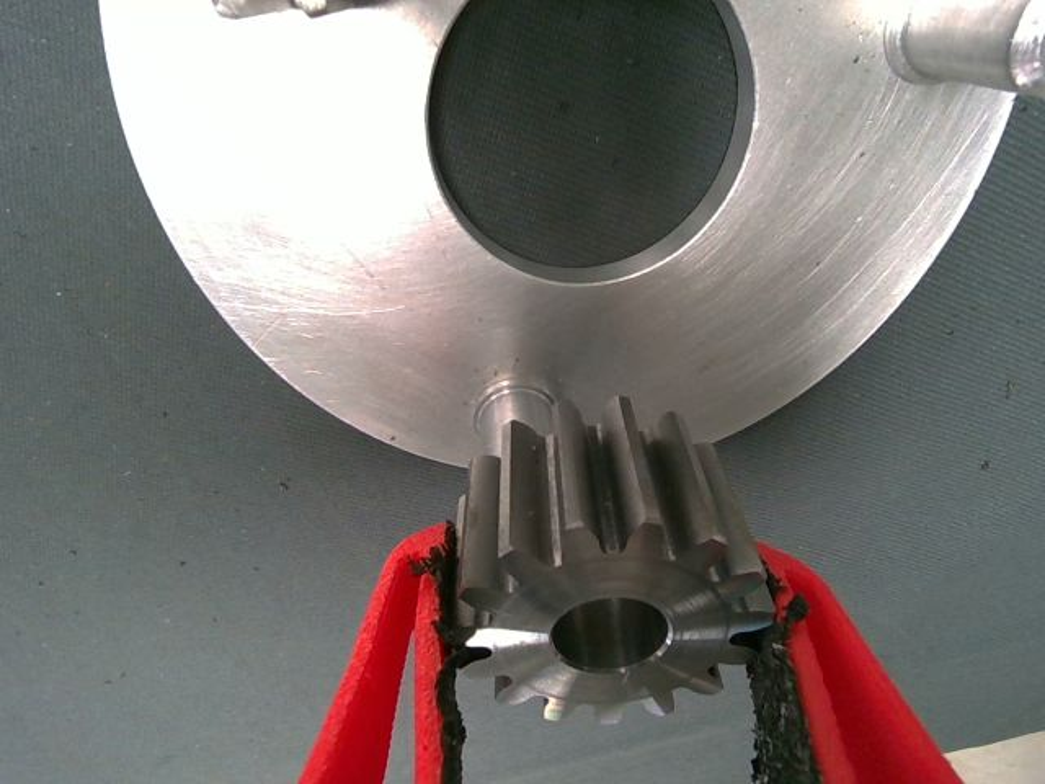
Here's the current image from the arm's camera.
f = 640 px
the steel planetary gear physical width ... 3.6 centimetres
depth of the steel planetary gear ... 7.5 centimetres
